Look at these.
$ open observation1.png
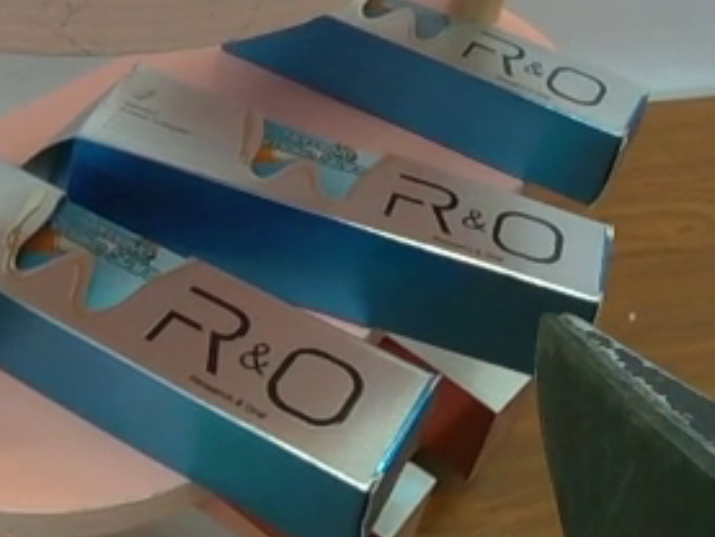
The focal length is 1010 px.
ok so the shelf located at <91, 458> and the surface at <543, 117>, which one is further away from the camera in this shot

The surface at <543, 117>

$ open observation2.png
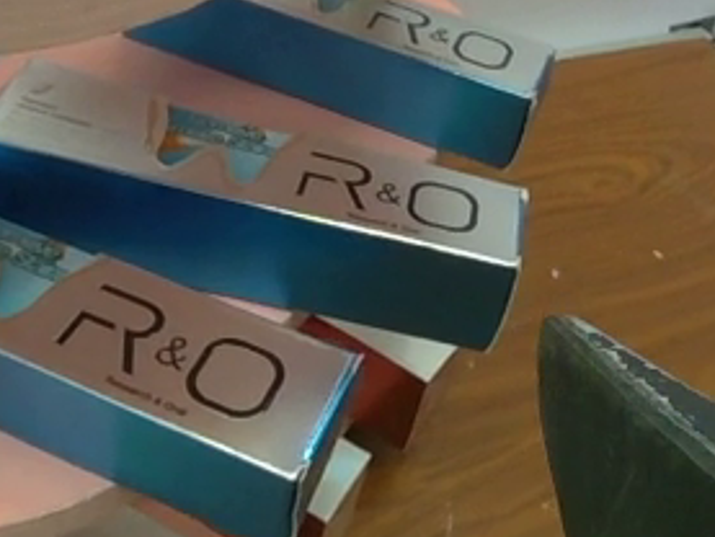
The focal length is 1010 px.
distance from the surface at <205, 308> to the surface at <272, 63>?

Around 17.2 centimeters

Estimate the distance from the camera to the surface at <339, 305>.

Around 34.5 centimeters

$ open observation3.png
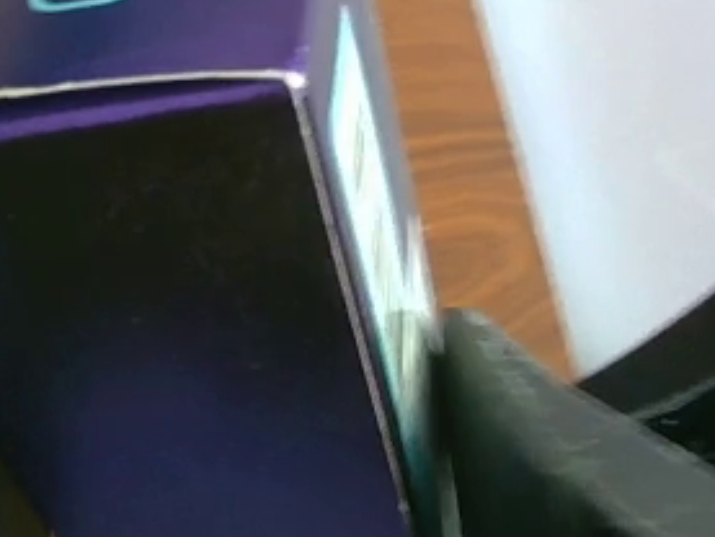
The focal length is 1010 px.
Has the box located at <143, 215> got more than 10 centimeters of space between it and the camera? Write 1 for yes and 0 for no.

0

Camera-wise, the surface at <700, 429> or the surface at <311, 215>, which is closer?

The surface at <311, 215>

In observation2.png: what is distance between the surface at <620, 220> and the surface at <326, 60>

Around 38.0 centimeters

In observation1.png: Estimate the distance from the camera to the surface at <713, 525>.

Around 9.0 centimeters

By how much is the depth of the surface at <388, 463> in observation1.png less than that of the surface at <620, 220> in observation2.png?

46.3 centimeters

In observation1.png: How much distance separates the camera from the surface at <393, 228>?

Around 33.6 centimeters

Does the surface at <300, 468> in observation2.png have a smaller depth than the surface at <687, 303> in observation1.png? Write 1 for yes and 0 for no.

1

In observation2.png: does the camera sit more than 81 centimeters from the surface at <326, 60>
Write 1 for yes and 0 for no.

0

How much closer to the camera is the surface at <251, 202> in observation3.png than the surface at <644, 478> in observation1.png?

2.9 centimeters

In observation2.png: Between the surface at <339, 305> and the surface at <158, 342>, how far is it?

Around 8.2 centimeters

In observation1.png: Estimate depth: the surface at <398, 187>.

Around 35.3 centimeters

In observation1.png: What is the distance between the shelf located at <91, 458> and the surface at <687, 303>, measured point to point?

Around 50.2 centimeters

